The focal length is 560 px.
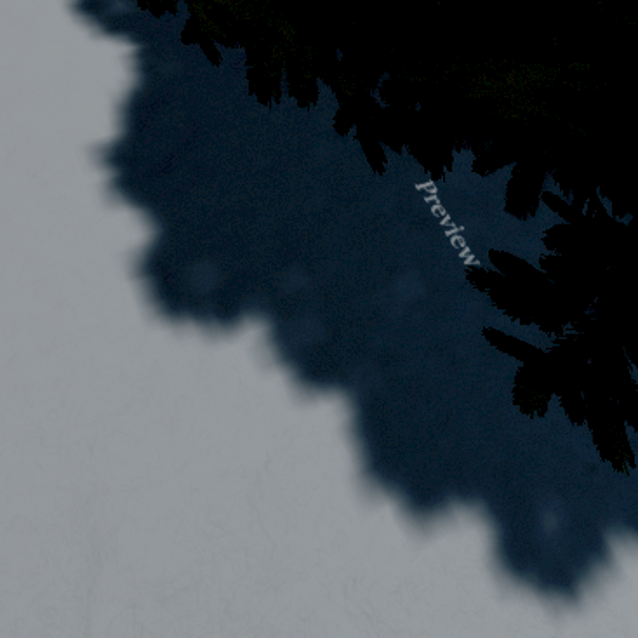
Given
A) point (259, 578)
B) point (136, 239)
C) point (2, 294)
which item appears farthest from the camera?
point (136, 239)

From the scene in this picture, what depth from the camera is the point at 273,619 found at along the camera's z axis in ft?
7.67

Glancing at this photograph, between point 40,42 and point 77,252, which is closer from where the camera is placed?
point 77,252

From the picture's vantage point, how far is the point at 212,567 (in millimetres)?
2365

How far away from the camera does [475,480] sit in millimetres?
2729

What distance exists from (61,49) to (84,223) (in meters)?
1.24

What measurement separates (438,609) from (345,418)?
846mm

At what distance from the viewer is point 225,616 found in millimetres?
2320

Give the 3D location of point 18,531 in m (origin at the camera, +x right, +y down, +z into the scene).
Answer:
(-1.11, 0.76, 2.27)

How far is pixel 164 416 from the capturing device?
253 centimetres

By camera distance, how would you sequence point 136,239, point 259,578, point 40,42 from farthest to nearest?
point 40,42, point 136,239, point 259,578

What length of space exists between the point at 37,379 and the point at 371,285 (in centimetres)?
163

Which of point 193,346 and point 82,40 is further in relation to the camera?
point 82,40

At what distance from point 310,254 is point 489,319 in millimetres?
1062

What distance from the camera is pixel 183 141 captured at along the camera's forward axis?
10.2ft

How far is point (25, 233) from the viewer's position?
2.70 metres

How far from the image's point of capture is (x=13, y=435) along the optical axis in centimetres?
238

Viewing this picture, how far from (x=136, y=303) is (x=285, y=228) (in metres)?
0.87

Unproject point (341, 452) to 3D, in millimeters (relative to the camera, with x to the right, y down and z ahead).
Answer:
(110, 580, 2638)

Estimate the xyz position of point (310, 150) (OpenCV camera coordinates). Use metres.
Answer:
(-0.05, -1.05, 3.31)

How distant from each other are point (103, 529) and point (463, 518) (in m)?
1.51

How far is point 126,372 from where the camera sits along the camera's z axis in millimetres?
2569

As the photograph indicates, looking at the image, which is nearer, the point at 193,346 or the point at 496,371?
the point at 193,346
